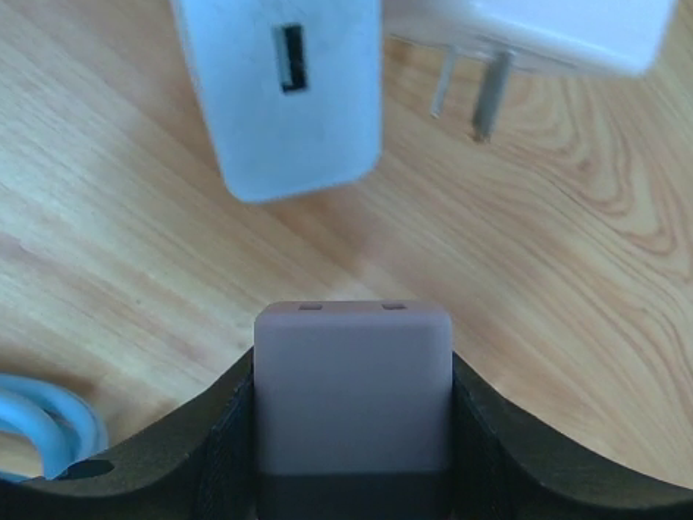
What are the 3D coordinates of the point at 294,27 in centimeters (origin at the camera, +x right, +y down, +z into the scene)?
(-0.9, -3.8, 9.6)

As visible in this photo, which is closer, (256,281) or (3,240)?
(3,240)

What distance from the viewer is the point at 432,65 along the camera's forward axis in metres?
0.166

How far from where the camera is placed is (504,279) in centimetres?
19.6

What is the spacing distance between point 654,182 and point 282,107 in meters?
0.156

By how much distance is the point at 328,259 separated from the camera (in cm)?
17.6

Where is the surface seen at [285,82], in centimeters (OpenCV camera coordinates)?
(-1.1, -3.1, 10.1)

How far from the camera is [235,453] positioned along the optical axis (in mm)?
99

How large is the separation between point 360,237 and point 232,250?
39 millimetres

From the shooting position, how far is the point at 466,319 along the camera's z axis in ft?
0.645

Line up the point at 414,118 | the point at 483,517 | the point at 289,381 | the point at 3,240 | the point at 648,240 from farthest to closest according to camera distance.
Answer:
the point at 648,240 → the point at 414,118 → the point at 3,240 → the point at 289,381 → the point at 483,517

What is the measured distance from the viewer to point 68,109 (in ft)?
0.472

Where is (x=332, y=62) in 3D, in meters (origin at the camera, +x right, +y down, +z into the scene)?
(-0.002, -0.034, 0.101)

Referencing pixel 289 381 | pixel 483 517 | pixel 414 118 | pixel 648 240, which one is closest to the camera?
pixel 483 517

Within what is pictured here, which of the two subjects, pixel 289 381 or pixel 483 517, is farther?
pixel 289 381

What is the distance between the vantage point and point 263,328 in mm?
110

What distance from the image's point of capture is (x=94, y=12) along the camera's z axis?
139 mm

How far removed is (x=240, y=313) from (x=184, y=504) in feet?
0.341

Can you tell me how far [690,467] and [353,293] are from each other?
197mm

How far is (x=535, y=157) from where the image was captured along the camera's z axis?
0.185 metres

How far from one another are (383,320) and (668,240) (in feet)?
0.503

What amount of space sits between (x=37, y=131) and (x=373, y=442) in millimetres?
111

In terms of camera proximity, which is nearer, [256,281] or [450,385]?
[450,385]
